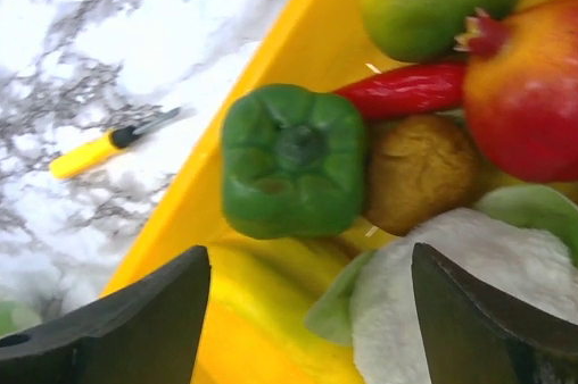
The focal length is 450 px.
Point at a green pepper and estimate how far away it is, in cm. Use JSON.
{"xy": [295, 141], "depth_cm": 19.0}
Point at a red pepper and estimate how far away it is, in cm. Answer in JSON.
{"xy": [419, 89], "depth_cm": 21.8}
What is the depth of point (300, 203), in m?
0.191
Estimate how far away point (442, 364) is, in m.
0.106
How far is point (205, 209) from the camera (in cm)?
27.2
